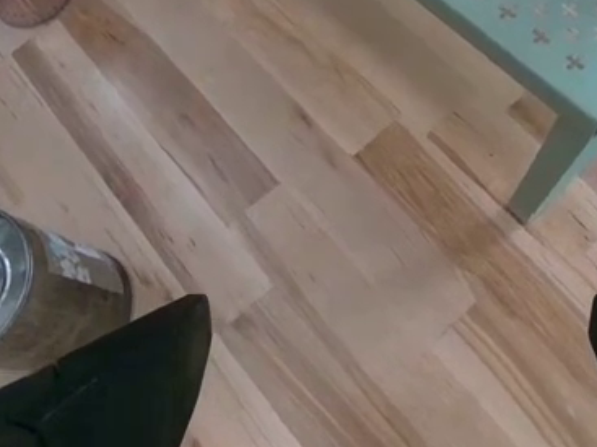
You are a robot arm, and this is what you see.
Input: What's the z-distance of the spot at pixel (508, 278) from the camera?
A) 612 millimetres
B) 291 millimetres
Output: B
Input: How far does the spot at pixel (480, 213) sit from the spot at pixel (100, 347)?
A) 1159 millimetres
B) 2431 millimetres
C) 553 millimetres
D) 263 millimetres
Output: D
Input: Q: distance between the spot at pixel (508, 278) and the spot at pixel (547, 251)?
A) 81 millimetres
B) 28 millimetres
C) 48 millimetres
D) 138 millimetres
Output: B
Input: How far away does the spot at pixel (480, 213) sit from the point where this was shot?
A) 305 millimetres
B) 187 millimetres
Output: A
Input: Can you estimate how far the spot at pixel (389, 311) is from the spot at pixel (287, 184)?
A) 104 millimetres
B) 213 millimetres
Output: A
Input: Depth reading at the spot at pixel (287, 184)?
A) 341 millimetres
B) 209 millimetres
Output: A
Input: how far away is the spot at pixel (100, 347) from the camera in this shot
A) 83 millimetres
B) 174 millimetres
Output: A
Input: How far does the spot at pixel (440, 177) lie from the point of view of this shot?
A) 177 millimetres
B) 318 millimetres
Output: B
